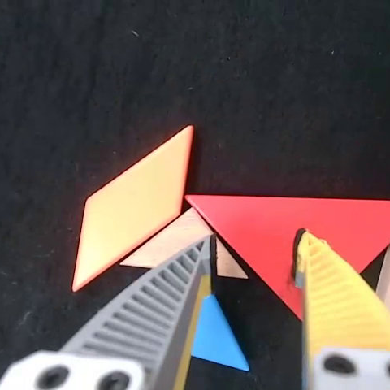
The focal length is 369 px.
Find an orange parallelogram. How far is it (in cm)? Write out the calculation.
Pixel: (133, 208)
Edge pixels: (112, 180), (151, 235)
Span in the image = √((151 - 112)² + (235 - 180)²) = 67 px
Actual span ≈ 2.5 cm
Distance from the camera = focal length · actual span / span in the image = 369 · 2.5 / 67 = 13.8 cm
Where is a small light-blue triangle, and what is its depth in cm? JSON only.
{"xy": [219, 335], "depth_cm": 13.7}
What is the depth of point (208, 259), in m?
0.114
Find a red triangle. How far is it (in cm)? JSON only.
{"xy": [308, 223], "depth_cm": 14.2}
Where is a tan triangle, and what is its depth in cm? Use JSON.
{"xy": [178, 241], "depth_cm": 13.8}
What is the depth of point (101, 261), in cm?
13.5
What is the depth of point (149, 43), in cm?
14.7
